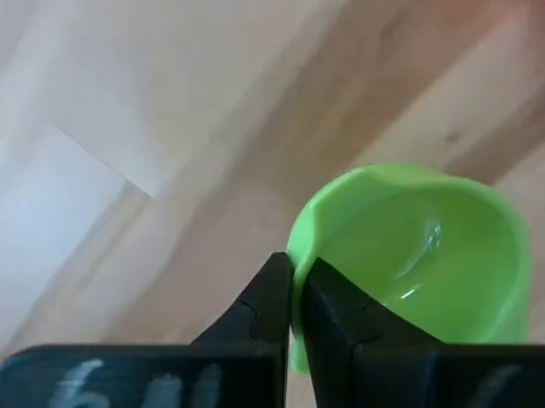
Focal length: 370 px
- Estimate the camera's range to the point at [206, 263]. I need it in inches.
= 5.8
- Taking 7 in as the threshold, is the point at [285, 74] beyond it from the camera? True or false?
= False.
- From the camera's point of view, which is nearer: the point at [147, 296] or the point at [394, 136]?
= point at [394, 136]
